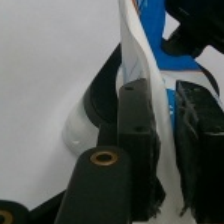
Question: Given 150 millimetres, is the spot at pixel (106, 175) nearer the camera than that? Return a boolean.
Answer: True

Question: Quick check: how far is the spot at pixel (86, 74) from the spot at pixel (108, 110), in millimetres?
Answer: My estimate is 105 millimetres.

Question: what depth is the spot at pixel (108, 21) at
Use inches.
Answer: 12.0 inches, roughly.

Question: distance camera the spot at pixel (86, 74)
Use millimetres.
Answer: About 276 millimetres.

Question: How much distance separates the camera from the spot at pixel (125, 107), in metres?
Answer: Depth: 0.093 metres.

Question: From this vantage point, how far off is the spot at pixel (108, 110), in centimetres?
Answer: The camera is 17.8 centimetres from the spot at pixel (108, 110).

